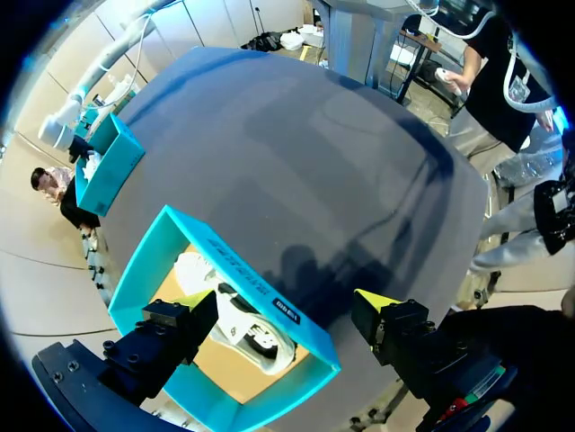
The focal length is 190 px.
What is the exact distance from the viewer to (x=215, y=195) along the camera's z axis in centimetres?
42.7

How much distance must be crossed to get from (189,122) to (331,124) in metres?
0.451

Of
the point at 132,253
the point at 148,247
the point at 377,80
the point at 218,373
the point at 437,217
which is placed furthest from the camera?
the point at 377,80

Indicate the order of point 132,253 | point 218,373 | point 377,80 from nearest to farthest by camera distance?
point 218,373 → point 132,253 → point 377,80

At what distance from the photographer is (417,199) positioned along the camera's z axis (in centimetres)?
37.2

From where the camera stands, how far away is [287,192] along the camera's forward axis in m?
0.409

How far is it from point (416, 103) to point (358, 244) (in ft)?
6.642

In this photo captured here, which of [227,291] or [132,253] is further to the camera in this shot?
[132,253]

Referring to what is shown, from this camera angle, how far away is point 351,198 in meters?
0.390

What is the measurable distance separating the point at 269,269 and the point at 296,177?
20.5 centimetres

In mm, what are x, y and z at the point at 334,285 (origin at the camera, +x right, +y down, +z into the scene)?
(96, 129, 351)

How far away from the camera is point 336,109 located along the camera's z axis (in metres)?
0.455

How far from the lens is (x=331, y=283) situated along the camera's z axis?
0.353 m

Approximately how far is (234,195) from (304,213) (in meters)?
0.164

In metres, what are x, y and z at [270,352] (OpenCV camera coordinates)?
(-0.027, 0.237, 0.282)

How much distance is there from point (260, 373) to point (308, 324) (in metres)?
0.181

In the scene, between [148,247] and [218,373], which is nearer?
[148,247]

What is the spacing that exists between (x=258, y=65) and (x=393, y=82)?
185.4 centimetres

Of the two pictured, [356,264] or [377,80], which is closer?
[356,264]

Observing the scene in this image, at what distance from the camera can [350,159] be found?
412 mm

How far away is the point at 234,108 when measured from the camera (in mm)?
497

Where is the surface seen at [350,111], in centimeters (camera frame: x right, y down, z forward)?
(18.3, -30.7, 45.0)

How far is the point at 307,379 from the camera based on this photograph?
223 millimetres
